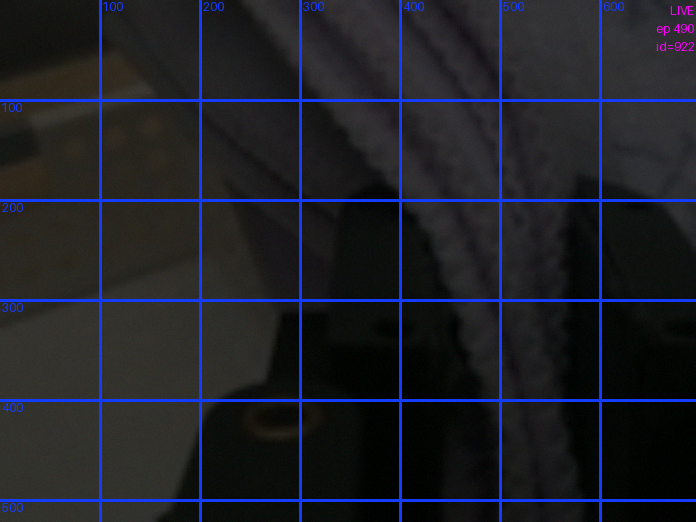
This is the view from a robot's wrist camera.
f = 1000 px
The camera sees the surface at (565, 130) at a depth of 10.6 centimeters.
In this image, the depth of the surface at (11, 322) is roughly 40.4 centimeters.
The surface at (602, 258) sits 8.9 centimeters from the camera.
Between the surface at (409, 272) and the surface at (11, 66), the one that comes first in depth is the surface at (409, 272).
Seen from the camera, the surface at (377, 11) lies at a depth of 9.5 centimeters.
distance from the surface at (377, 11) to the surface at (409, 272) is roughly 2.6 centimeters
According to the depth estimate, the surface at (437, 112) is 9.3 centimeters from the camera.
